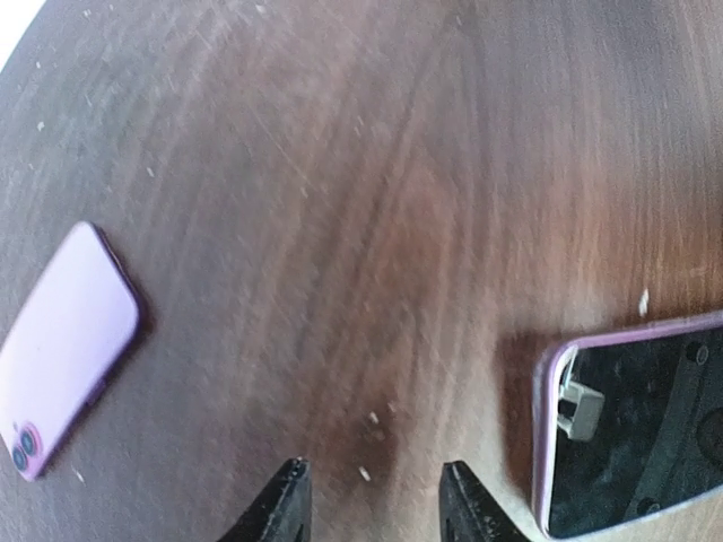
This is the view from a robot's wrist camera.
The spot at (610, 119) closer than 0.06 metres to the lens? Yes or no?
no
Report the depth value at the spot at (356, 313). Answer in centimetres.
approximately 13.5 centimetres
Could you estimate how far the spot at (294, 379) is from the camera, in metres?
approximately 0.134 metres
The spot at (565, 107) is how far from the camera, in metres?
approximately 0.137 metres
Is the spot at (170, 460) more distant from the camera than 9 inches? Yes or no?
no
